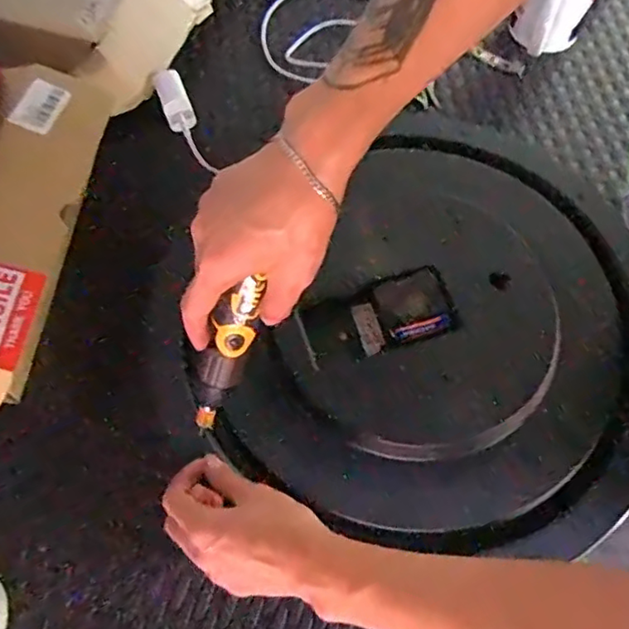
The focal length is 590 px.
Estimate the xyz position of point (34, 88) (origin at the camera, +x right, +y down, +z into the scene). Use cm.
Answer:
(-23.0, -18.5, 50.1)

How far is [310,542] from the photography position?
1.242ft

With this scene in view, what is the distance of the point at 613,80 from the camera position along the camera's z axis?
0.665 m

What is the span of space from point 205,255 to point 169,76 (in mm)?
364

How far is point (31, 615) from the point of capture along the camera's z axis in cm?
45.0

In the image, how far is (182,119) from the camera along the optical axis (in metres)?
0.628

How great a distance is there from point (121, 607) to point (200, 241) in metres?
0.305

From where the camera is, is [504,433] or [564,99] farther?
[564,99]

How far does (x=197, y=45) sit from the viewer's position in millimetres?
660

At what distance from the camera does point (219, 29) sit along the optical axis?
67.2cm

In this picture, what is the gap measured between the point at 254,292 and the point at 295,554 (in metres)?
0.171

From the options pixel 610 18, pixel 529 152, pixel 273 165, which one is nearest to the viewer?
pixel 273 165

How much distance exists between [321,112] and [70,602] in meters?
0.410

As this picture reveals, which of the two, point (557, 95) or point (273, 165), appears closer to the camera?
point (273, 165)

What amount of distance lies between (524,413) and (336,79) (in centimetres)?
29.7

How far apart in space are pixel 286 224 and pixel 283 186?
0.81 inches

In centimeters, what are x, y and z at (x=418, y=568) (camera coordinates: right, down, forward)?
(6.1, 14.9, 33.9)

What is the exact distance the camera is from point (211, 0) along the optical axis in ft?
2.210

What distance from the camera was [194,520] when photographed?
1.325 feet

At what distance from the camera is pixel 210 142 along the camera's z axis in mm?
645

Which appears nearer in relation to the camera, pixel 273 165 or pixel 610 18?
pixel 273 165

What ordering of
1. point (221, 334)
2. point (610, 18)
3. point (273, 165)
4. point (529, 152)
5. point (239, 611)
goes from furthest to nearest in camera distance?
point (610, 18), point (529, 152), point (239, 611), point (221, 334), point (273, 165)

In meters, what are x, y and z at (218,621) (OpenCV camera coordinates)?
(-0.074, 0.238, 0.449)
